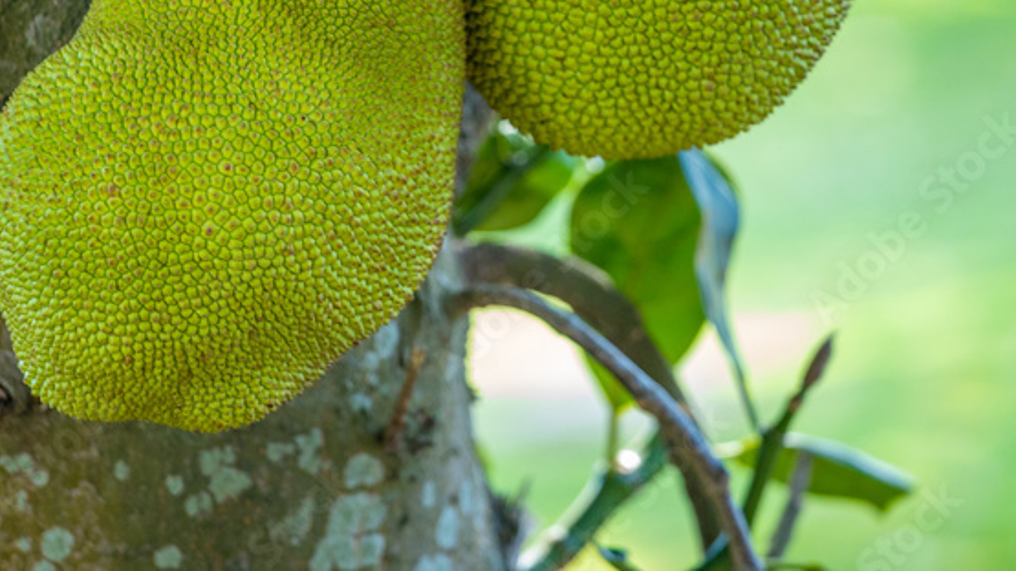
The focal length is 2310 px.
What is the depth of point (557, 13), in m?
1.026
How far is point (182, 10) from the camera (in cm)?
97.9
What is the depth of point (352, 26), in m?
0.994
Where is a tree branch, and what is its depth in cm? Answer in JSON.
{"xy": [597, 315], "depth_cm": 129.8}
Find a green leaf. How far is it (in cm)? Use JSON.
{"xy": [718, 258], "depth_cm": 133.1}
